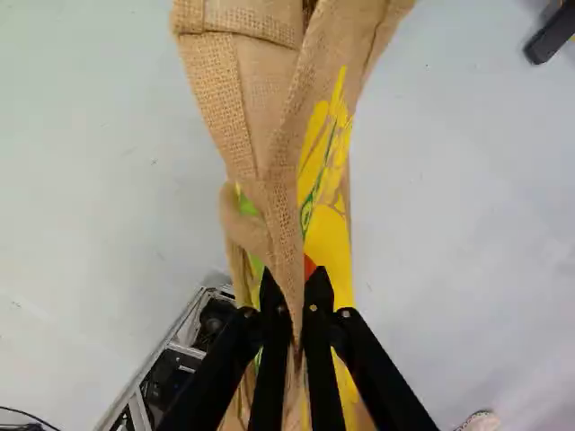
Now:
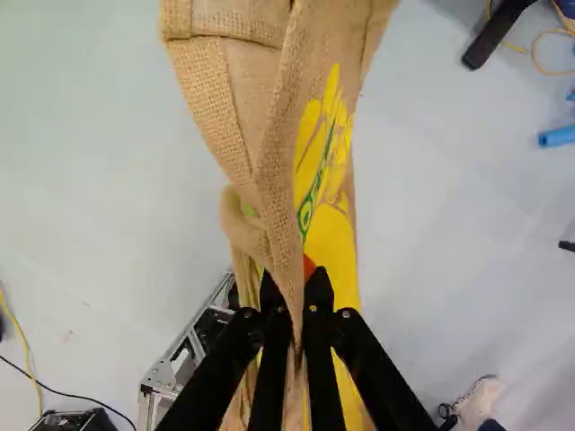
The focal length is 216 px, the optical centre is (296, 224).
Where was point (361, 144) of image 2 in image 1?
[391, 137]
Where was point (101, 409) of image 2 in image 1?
[38, 424]
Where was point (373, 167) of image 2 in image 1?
[401, 169]
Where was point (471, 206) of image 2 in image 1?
[505, 228]
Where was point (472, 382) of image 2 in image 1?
[467, 416]
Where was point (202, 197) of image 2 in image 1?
[176, 183]
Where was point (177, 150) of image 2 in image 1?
[145, 116]
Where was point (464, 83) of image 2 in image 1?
[523, 80]
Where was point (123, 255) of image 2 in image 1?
[64, 249]
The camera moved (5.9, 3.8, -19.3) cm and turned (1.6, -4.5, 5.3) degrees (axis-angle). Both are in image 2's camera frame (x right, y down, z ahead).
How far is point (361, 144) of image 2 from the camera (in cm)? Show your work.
In image 1: (391, 137)
Lens distortion: small
Without the rotation = (391, 137) rotated by (-1.6, 4.5, -5.3) degrees = (402, 131)
Disparity in x = 402 - 361 = 41 px
Pixels from centre = 402 - 296 = 106 px
Depth = (focal length · move right - pixels from centre · move ahead) / disparity = (216 · 5.9 - 106 · (-19.3)) / 41 = (1274.4 - (-2045.8)) / 41 = 3320.2 / 41 = 81.0 cm
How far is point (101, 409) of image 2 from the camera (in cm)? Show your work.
In image 1: (38, 424)
Lens distortion: too large to triangulate
Depth ≈ 121.1 cm
